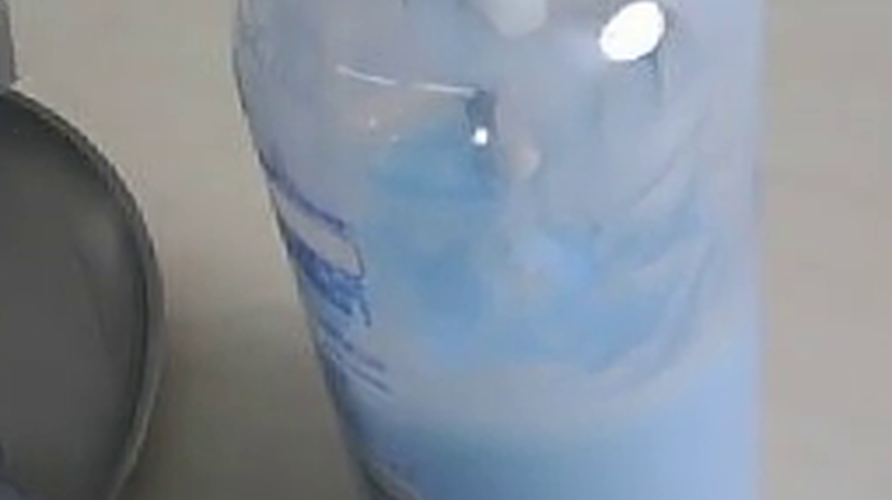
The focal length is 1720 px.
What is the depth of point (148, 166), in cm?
50.9
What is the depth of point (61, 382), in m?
0.454
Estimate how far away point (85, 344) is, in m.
0.459
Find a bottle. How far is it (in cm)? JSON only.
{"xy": [498, 8], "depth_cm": 24.9}
